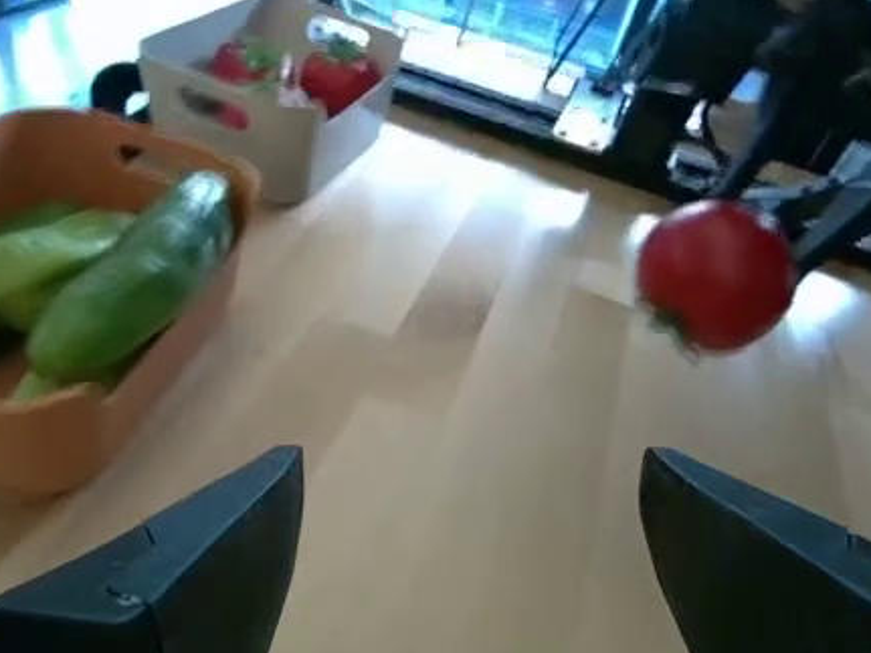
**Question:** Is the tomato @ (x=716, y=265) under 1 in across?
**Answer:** no

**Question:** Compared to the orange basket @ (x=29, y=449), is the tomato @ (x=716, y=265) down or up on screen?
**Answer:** up

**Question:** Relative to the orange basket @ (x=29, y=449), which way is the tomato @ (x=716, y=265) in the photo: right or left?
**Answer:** right

